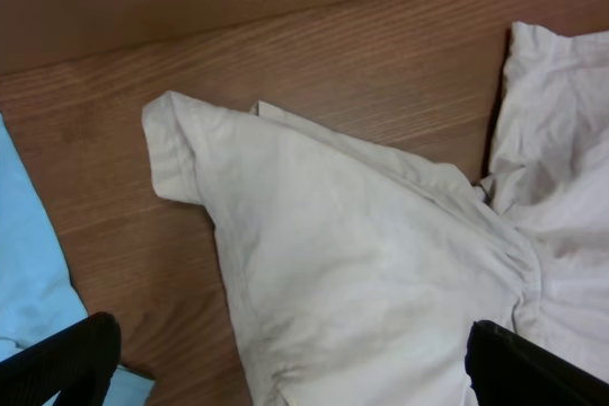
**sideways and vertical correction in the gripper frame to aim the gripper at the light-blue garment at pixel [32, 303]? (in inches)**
9.3 inches to the left and 5.9 inches down

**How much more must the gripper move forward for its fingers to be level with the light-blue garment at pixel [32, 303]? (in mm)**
approx. 180 millimetres

